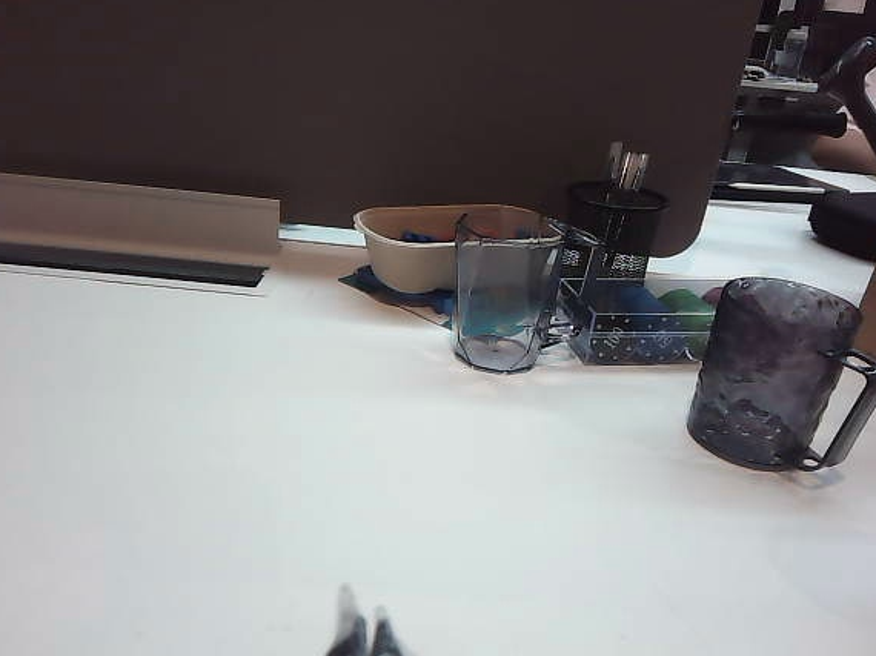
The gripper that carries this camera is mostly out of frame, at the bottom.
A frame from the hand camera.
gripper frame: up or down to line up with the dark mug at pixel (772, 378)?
down
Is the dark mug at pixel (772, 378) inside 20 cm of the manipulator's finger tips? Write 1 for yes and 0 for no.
0
